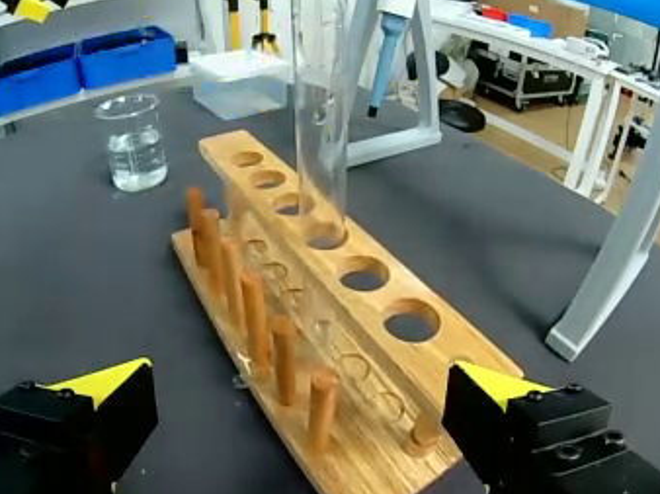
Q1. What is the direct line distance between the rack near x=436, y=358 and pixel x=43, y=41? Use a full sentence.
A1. As the crow flies, the rack near x=436, y=358 to pixel x=43, y=41 is 235.4 cm.

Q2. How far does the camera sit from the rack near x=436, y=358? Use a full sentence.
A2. Looking through the camera, the rack near x=436, y=358 is about 13.6 cm away.

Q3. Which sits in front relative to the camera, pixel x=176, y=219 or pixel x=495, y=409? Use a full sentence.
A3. Of pixel x=176, y=219 and pixel x=495, y=409, the camera is closer to pixel x=495, y=409.

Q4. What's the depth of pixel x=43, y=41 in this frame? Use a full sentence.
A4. The estimated depth of pixel x=43, y=41 from the camera is 156.5 cm.

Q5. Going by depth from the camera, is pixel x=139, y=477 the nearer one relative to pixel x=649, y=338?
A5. yes

